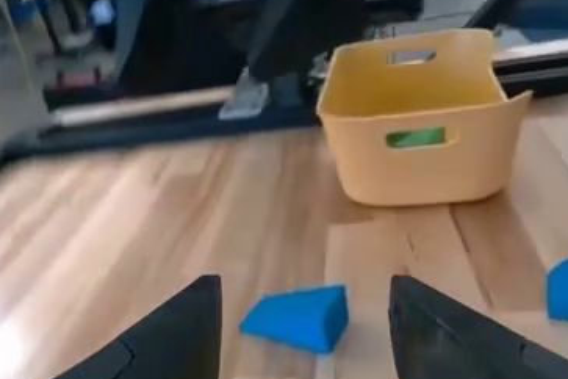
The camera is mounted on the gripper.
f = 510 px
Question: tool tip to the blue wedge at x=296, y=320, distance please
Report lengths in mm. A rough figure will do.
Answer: 169 mm

